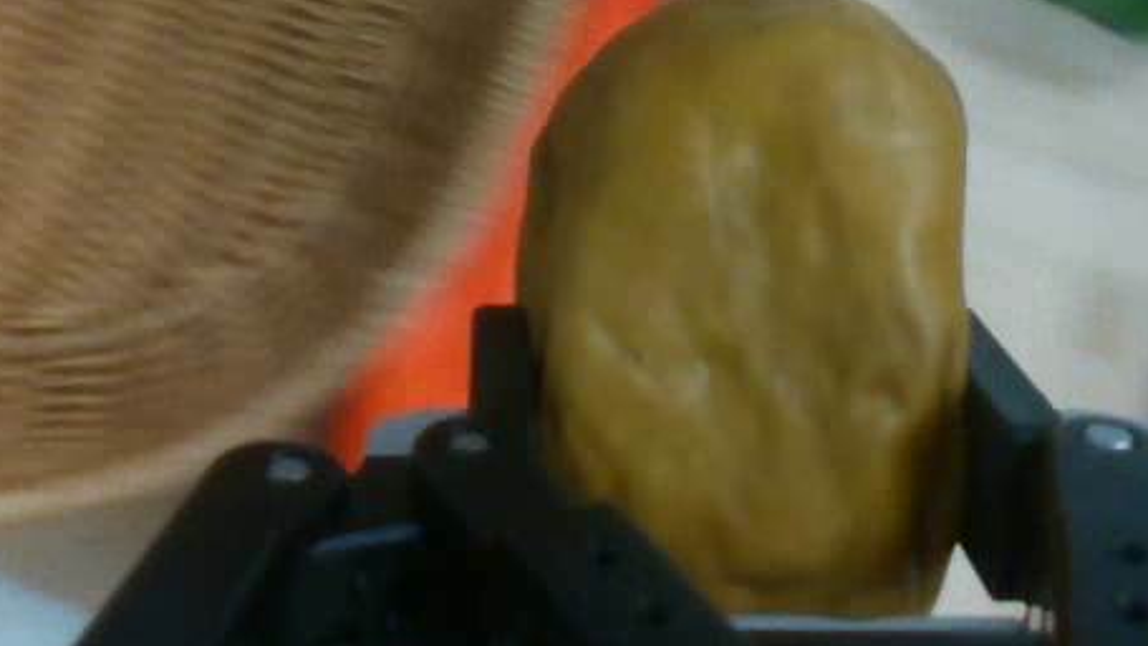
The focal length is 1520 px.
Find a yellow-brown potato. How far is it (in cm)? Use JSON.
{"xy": [738, 263], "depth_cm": 14.9}
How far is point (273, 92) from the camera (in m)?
0.39
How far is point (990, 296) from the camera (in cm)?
38.3
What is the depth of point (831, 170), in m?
0.15
